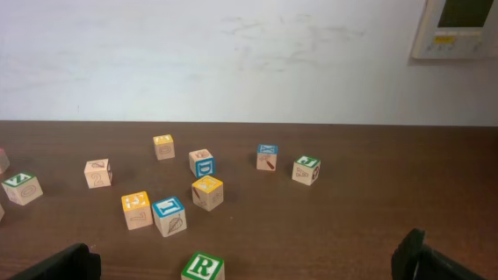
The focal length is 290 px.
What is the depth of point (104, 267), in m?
0.296
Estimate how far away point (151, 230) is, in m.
0.343
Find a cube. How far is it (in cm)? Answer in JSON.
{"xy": [169, 211], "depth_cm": 32.8}
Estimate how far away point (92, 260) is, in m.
0.090
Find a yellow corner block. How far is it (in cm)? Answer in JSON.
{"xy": [133, 201], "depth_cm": 34.2}
